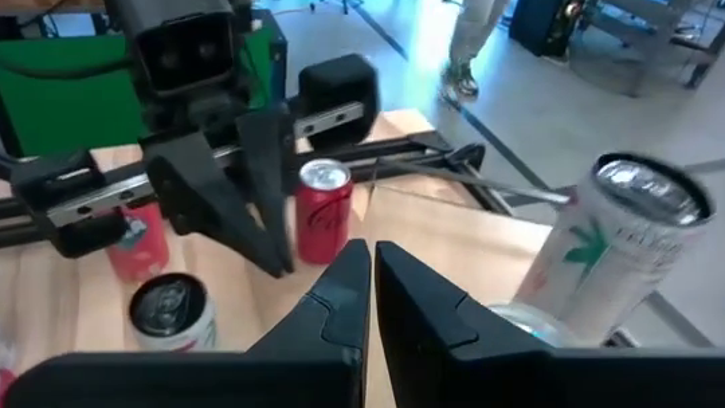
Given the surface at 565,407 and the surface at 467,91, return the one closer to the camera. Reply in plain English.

That would be the surface at 565,407.

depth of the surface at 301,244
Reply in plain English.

Depth: 521 millimeters.

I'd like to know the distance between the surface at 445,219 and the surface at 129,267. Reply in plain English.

345 millimeters

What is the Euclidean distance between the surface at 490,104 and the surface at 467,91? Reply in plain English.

About 150 millimeters, straight-line.

